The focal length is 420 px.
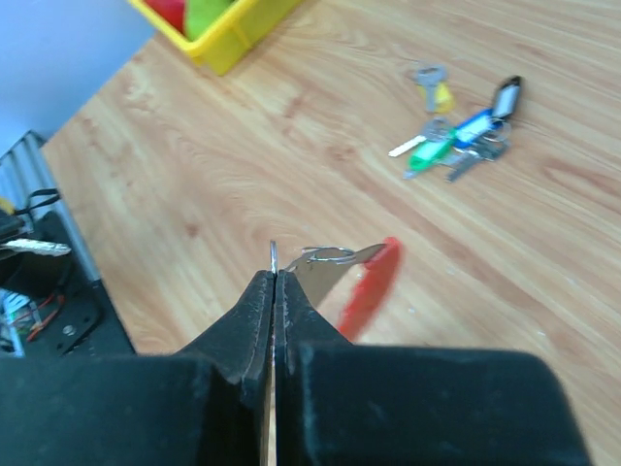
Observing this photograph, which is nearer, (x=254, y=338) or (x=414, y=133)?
(x=254, y=338)

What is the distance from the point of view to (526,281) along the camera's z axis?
11.76 inches

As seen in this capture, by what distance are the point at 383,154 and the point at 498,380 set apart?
0.359 m

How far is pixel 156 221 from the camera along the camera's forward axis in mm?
448

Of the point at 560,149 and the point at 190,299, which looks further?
the point at 190,299

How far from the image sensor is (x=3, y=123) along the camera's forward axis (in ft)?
1.967

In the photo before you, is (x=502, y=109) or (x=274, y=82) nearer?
(x=502, y=109)

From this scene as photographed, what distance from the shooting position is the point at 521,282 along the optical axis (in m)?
0.299

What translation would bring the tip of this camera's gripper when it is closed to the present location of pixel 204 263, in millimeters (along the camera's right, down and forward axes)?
(-86, 13, 254)

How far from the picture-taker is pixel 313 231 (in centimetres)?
37.3

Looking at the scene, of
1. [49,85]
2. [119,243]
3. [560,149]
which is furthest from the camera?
[49,85]

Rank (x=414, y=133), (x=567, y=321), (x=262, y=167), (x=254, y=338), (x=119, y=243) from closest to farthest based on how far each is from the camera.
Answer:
(x=254, y=338) → (x=567, y=321) → (x=414, y=133) → (x=262, y=167) → (x=119, y=243)

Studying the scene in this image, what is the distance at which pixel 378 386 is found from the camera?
0.033m

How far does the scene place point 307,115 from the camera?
43.3 cm

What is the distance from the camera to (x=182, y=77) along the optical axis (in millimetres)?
539

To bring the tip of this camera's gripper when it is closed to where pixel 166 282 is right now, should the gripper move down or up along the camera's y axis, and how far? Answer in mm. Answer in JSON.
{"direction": "down", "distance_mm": 33}

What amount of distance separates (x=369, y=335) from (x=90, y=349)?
28.5cm

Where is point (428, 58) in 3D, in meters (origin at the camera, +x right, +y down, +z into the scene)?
(0.112, -0.167, 0.406)

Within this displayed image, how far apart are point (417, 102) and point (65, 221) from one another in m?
0.440

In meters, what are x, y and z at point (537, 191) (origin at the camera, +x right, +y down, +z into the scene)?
(0.166, -0.031, 0.321)

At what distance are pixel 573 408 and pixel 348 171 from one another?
0.780 feet

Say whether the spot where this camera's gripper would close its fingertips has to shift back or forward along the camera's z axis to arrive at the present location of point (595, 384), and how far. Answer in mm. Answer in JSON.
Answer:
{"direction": "forward", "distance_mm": 114}

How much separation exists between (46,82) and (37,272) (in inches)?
13.95

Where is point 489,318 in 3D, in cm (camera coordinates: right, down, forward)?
(12.2, 5.9, 29.7)

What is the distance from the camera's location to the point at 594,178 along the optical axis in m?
0.311

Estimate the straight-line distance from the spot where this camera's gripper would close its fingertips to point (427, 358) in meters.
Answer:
0.117

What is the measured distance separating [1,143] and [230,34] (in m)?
0.432
